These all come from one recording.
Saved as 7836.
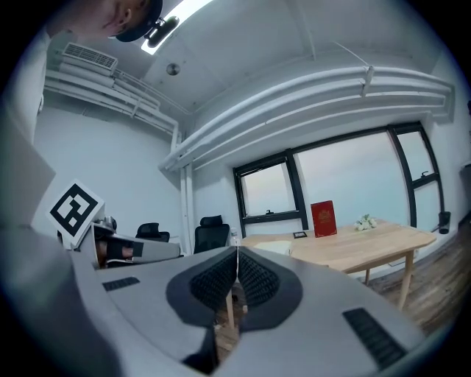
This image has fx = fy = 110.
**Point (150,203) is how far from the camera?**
1.54 m

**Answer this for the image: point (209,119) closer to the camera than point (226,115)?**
No

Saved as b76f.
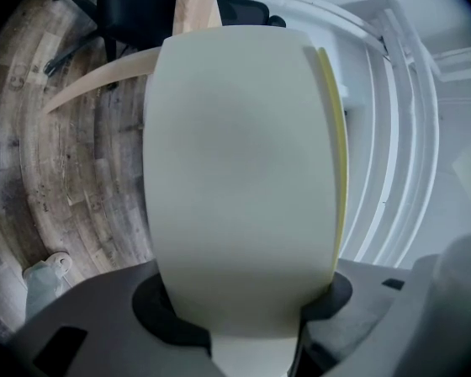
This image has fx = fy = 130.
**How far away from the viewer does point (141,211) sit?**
0.93 m

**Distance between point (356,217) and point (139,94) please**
2.20 m

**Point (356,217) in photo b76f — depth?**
0.91 m

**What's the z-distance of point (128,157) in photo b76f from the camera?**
0.82 m

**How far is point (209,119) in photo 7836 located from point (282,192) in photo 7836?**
1.79 m

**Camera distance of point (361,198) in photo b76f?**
0.85 m

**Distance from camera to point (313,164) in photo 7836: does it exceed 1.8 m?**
No

